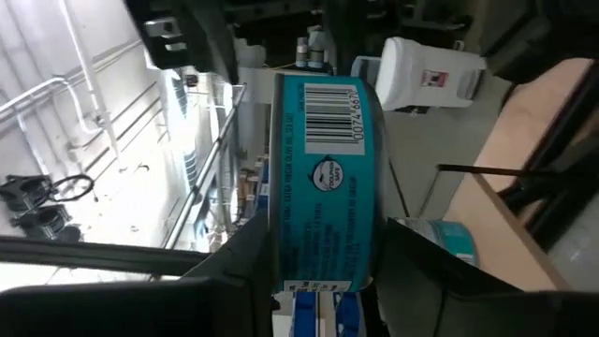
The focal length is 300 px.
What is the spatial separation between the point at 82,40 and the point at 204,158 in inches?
94.45

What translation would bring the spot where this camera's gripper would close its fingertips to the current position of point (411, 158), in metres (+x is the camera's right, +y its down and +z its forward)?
(1.063, -0.129, 2.817)

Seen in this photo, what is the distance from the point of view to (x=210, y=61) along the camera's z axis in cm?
20.5

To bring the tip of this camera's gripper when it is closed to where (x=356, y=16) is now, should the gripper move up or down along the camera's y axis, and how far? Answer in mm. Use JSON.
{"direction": "up", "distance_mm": 121}

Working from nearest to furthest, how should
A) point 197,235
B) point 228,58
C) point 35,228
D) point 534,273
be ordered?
point 228,58, point 534,273, point 35,228, point 197,235

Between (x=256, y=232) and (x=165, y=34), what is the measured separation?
0.18 metres

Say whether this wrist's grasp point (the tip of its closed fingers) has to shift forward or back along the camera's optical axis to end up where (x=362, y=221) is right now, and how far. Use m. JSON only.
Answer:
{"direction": "back", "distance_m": 0.022}

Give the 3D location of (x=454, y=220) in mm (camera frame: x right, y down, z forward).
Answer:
(169, 55, 331)

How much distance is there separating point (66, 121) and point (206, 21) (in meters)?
3.24

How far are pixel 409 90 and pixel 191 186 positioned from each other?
3.77 metres

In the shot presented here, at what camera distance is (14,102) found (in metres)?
2.14

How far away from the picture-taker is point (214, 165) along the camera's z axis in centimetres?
472.7

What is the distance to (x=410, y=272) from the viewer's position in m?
0.07

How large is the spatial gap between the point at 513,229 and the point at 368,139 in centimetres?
22.5

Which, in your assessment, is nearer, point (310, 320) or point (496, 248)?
point (496, 248)

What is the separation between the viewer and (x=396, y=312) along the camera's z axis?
0.261 feet

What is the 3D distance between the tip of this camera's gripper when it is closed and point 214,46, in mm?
122

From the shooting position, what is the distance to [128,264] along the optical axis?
44.2cm

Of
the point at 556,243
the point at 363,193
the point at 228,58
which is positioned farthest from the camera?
the point at 556,243

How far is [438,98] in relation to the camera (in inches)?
75.95

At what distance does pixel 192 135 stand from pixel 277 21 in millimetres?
4769

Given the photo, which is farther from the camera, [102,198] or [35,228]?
[102,198]

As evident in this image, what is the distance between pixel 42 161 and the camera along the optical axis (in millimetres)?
2455

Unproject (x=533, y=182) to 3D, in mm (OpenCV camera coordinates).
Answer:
(267, 14, 344)

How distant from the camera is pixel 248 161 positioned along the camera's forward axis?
15.688 feet

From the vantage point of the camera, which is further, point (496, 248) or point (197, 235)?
point (197, 235)

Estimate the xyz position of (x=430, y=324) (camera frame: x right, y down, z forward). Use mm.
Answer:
(28, 33, 64)
